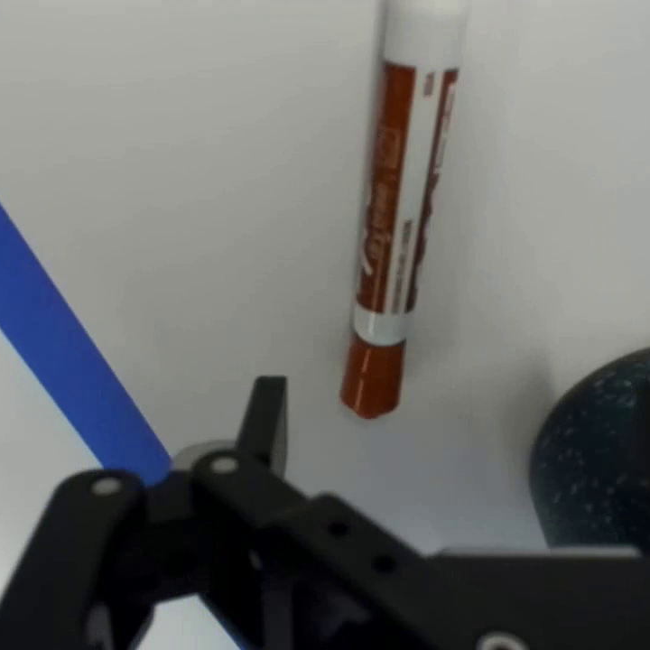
Would you say the cap located at x=369, y=394 or the marker is farther from the camera? Use a full sentence.
Seen from the camera, of the cap located at x=369, y=394 and the marker the further one is the cap.

What would you say the width of the cap located at x=369, y=394 is? Tell me briefly.
The width of the cap located at x=369, y=394 is 17 millimeters.

